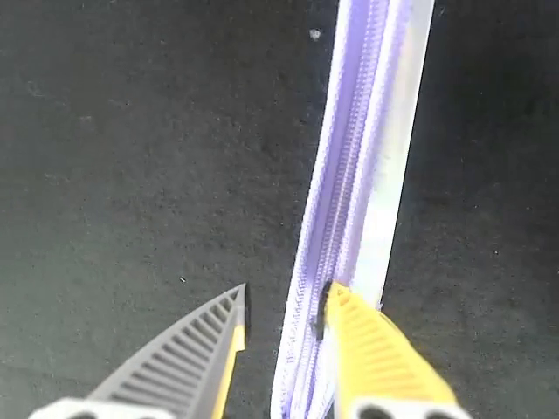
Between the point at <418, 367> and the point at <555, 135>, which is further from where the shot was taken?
the point at <555, 135>
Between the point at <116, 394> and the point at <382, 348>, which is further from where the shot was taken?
the point at <382, 348>
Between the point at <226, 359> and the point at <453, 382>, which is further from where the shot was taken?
the point at <453, 382>
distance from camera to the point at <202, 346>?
9.7 cm
